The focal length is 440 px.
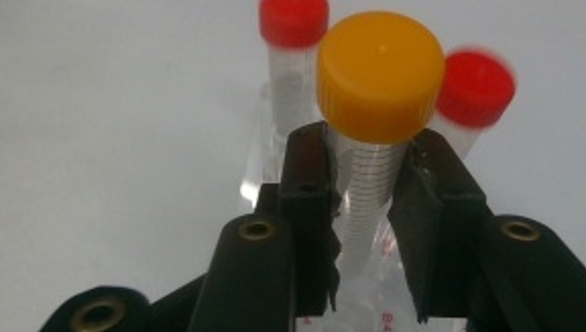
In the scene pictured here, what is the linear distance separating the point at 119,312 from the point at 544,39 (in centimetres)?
34.0

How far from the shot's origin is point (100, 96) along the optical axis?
26.6 cm

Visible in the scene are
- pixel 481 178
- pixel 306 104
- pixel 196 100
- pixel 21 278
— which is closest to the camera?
pixel 306 104

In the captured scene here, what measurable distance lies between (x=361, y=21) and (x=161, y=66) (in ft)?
0.80

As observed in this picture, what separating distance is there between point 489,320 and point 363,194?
0.105 ft

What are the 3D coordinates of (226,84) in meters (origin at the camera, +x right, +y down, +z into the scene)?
(-0.040, -0.051, 0.275)

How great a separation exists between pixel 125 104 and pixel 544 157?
0.25 meters

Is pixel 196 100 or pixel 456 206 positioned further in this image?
pixel 196 100

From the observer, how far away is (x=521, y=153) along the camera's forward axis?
0.25 meters

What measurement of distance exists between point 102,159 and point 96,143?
1.2 cm

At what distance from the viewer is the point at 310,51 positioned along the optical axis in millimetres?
130

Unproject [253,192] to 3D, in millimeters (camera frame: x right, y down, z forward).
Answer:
(-20, 13, 235)

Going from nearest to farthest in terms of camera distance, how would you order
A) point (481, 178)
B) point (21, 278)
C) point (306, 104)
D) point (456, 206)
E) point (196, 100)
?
point (456, 206)
point (306, 104)
point (21, 278)
point (481, 178)
point (196, 100)

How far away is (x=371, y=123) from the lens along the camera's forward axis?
56mm

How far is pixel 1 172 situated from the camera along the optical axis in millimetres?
238

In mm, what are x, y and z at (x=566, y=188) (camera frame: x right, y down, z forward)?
(155, 13, 241)

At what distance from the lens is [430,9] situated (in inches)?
12.63

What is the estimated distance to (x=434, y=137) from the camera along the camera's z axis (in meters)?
0.10

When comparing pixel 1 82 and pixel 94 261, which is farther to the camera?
pixel 1 82

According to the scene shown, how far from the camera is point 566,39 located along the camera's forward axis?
0.31 m

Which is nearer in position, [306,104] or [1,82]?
[306,104]

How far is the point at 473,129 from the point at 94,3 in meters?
0.29

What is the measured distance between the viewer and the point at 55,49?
28.6cm
